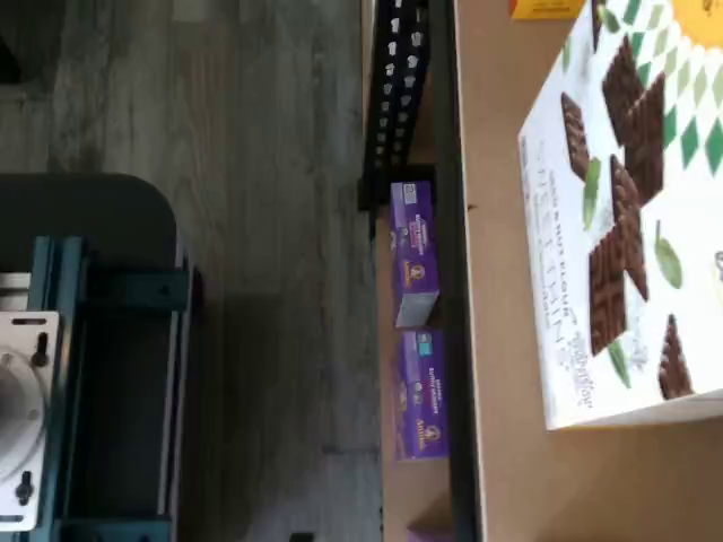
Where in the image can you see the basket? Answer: Can't see any basket.
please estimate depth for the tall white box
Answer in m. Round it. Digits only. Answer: 0.21
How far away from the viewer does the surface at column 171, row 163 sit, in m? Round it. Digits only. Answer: 1.12
